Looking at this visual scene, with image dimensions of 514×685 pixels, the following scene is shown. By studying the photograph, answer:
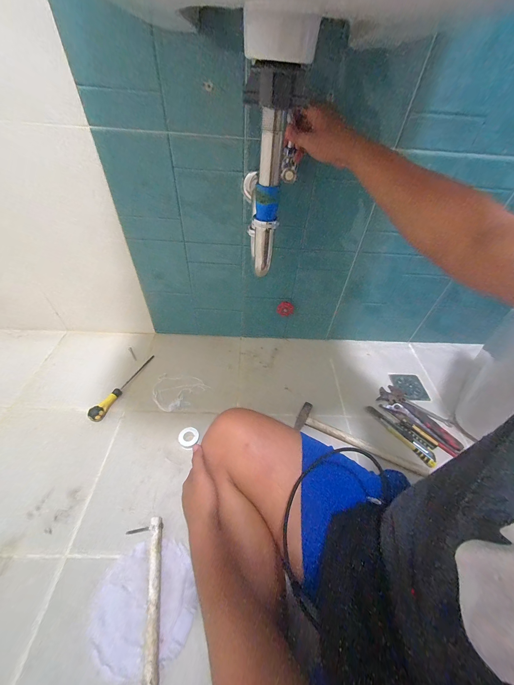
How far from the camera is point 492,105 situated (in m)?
0.48

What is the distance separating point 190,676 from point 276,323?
809 mm

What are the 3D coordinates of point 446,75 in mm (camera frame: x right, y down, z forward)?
(323, -457, 436)

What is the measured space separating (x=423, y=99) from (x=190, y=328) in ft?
2.63

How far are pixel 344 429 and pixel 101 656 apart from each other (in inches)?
23.68

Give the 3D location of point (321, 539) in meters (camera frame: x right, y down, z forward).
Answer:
(0.097, 0.295, 0.381)

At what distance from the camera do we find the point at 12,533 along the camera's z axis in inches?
20.33

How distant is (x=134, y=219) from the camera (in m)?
0.63

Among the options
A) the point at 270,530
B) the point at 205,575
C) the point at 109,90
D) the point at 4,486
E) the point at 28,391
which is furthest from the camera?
the point at 28,391

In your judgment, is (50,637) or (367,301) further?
(367,301)

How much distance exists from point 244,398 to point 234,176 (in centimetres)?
56.7

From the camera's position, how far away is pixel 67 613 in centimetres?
47.4

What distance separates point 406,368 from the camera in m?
0.86

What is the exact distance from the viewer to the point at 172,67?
44.0 centimetres

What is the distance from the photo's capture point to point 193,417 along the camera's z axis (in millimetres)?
692

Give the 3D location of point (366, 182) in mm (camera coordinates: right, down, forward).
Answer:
(186, -270, 430)

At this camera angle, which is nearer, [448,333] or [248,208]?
[248,208]

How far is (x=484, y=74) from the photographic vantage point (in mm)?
434

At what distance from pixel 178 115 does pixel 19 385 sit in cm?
86.5

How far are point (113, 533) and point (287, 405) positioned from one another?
481 mm

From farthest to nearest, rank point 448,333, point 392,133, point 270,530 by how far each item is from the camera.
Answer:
point 448,333, point 392,133, point 270,530

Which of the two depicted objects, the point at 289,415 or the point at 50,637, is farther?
the point at 289,415

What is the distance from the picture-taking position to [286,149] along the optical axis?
1.611ft
